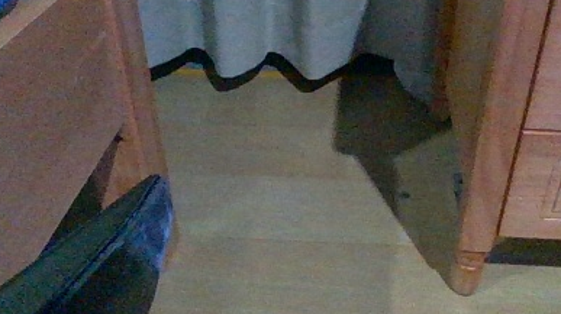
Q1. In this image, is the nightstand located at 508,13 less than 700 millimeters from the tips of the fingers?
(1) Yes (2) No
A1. 1

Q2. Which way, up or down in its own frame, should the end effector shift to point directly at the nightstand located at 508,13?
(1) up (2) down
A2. 2

